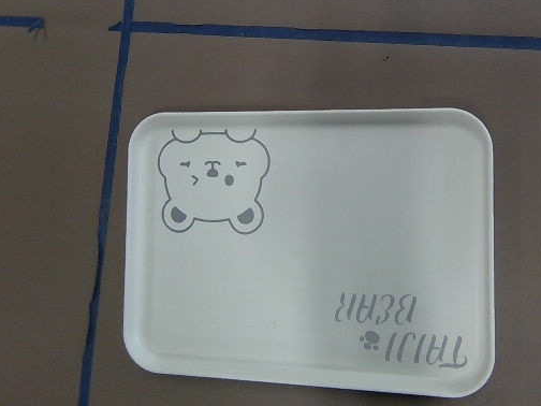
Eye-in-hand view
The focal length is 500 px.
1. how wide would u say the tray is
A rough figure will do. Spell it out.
Twelve inches
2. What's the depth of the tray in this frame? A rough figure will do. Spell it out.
Sixteen inches
